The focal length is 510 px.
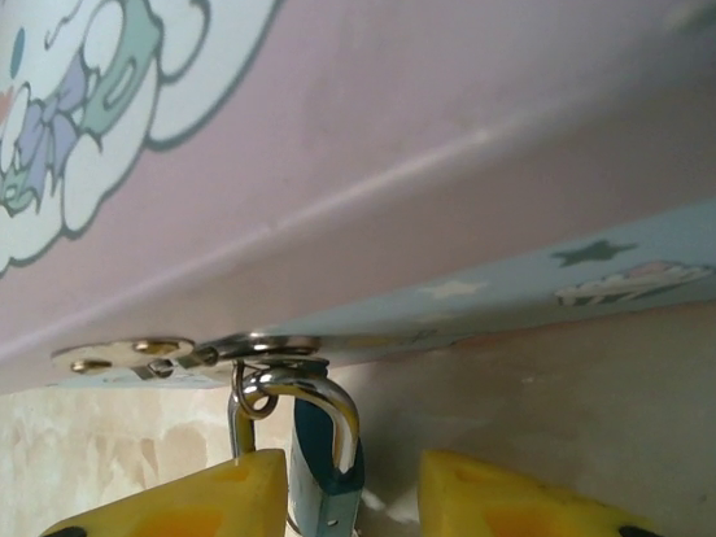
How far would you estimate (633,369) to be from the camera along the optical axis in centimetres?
8.2

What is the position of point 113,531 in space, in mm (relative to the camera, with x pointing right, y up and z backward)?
(-31, -33, -62)

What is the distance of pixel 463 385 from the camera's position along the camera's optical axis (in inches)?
3.96

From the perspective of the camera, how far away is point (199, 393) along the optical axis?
0.516 feet

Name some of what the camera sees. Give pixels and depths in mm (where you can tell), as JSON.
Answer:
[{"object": "padlock", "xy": [324, 490], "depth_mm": 89}, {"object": "pastel-blue cartoon tin box", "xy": [363, 121]}, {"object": "silvery shackle", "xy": [324, 400], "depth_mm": 81}, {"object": "metal hasp", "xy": [182, 352]}]

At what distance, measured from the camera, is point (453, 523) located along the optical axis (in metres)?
0.065

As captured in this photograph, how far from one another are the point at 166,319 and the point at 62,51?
36 mm

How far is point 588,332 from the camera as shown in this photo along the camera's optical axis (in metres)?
0.087

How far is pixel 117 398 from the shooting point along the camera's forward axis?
0.626ft

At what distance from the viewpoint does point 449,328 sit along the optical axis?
80 millimetres

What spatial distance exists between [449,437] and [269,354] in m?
0.045

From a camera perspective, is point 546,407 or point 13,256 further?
point 546,407

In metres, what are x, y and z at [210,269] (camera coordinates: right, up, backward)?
(-0.012, 0.000, -0.040)

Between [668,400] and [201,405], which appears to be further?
[201,405]

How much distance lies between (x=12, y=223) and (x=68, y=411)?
0.620 ft

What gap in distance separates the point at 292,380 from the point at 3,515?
259 millimetres

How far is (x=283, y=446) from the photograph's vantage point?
0.129 meters
